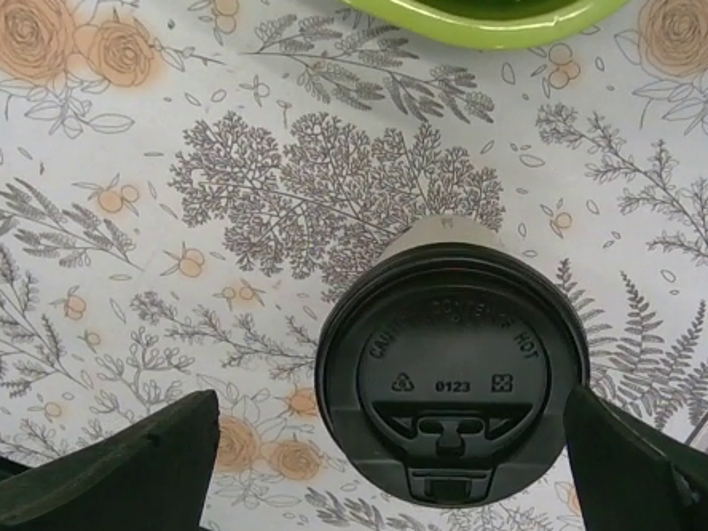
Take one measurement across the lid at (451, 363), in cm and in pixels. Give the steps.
True size ≈ 8.6 cm
Edges: (406, 500), (490, 249)
Apparent size = √((490 − 406)² + (500 − 249)²) = 265 px
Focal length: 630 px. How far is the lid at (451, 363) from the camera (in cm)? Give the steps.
Distance from the camera = focal length × true size ÷ apparent size = 630 × 8.6 ÷ 265 = 20.4 cm
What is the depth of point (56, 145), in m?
0.289
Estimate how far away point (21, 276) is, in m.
0.316
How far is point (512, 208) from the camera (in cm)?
29.1
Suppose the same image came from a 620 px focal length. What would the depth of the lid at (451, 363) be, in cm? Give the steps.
Distance from the camera = focal length × true size ÷ apparent size = 620 × 8.6 ÷ 265 = 20.1 cm
